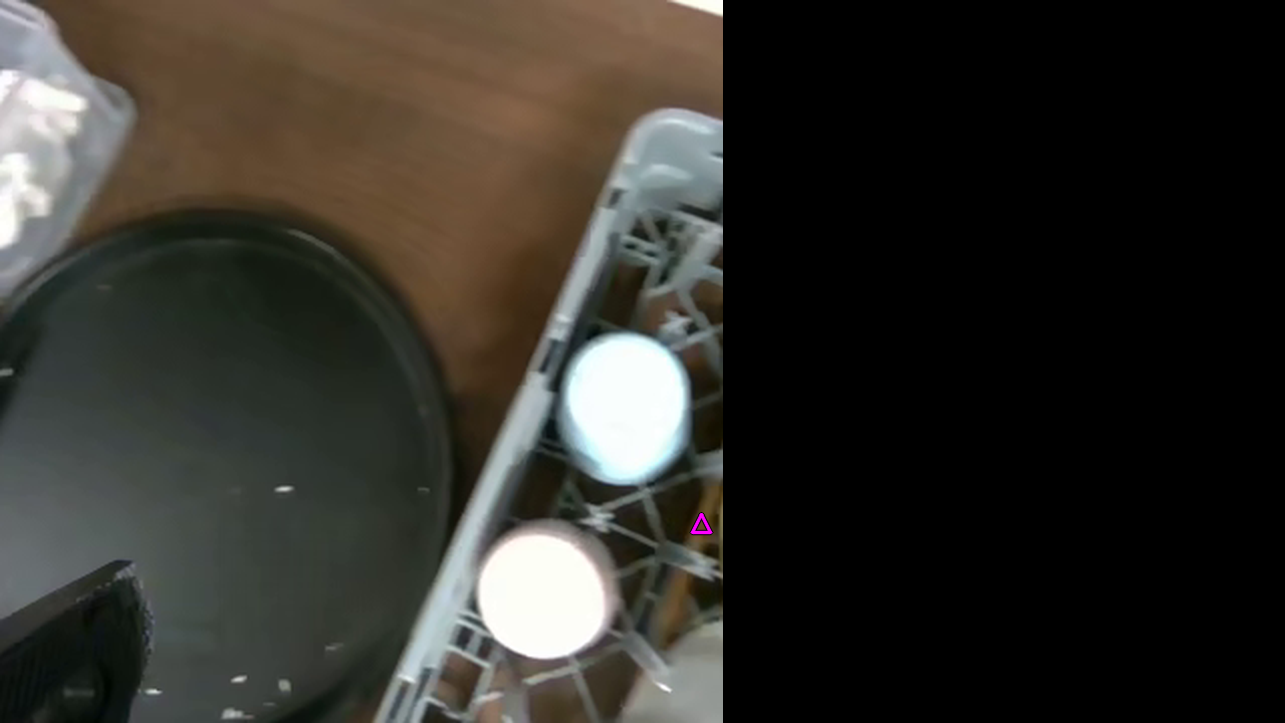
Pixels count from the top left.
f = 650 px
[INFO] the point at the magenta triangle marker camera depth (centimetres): 37
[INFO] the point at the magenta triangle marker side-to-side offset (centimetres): right by 14
